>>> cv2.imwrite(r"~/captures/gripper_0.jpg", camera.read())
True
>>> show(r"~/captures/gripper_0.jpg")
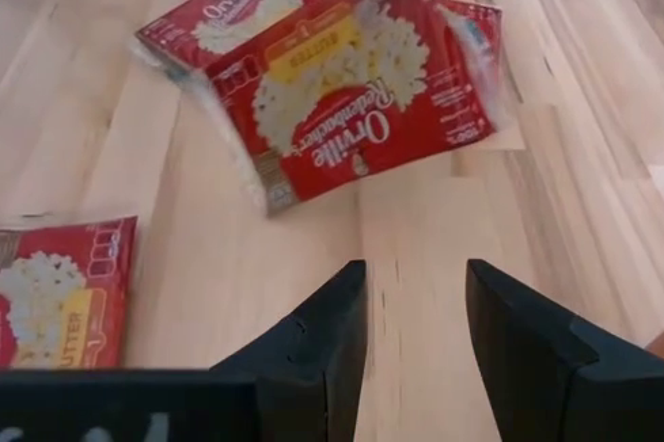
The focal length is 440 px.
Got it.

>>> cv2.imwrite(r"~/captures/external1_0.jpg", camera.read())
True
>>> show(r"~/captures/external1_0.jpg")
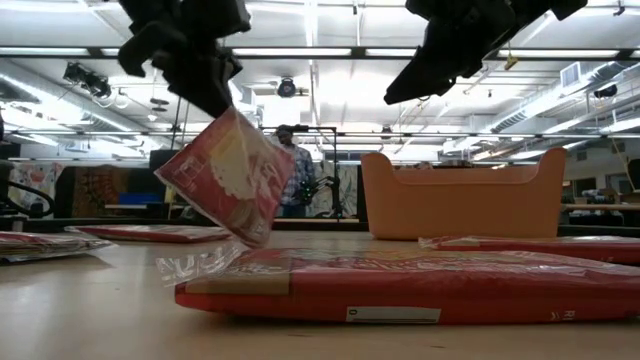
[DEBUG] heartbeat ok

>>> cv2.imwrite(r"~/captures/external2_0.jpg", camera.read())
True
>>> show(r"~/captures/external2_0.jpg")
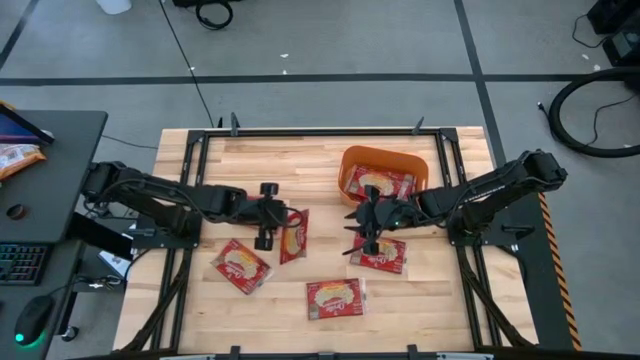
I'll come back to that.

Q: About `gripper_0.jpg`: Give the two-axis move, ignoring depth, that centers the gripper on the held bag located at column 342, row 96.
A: 32 mm to the left, 24 mm up.
